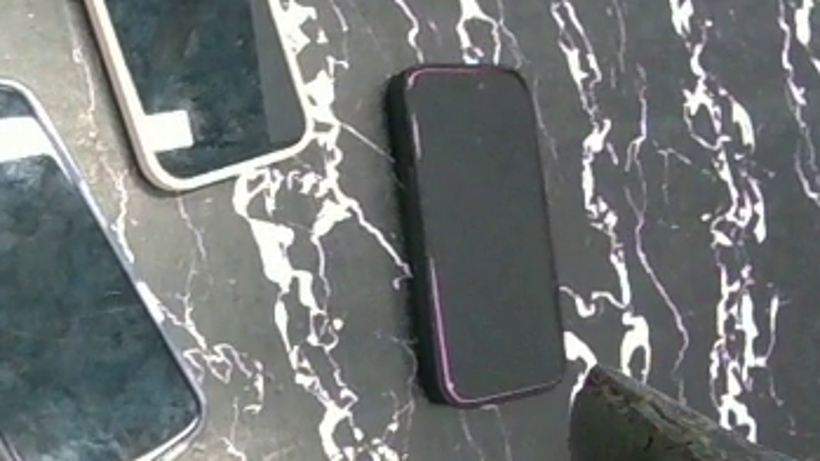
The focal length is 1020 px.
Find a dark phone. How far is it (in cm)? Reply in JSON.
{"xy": [461, 109], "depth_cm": 46.2}
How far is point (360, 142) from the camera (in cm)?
44.0
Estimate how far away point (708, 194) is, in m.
0.547
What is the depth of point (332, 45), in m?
0.438
